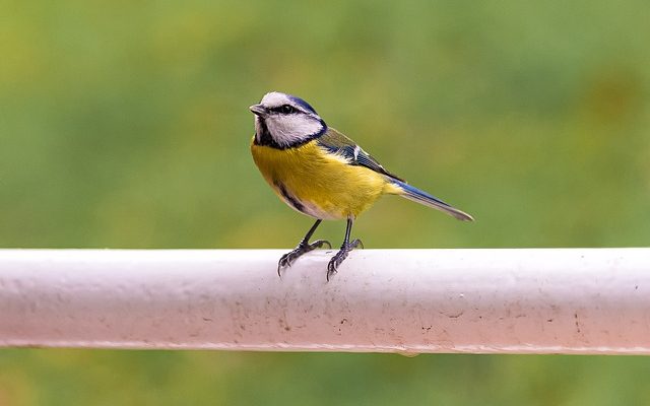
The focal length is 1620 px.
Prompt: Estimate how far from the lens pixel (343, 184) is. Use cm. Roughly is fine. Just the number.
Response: 72

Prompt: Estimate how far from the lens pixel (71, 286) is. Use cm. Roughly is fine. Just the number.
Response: 58

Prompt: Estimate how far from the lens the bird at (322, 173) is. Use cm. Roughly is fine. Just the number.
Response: 71

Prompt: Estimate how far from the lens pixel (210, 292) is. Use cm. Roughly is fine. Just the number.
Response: 58

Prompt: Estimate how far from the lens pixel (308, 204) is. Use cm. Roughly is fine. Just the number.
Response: 71

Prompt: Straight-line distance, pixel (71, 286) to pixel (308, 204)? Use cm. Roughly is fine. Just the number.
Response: 16

